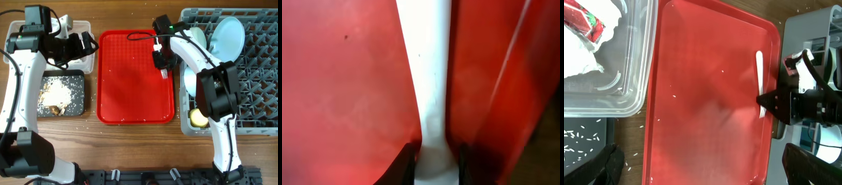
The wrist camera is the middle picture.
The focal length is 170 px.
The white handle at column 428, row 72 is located 4.7cm from the end effector's fingertips.
